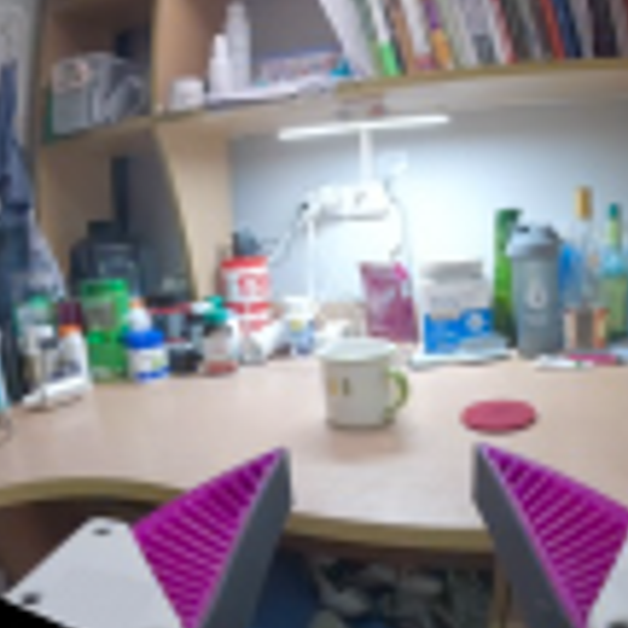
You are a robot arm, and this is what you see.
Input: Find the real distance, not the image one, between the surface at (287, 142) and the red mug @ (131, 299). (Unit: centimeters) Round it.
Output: No red mug in view.
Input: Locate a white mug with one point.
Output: (369, 380)
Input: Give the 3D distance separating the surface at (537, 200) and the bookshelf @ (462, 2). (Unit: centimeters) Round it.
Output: 48
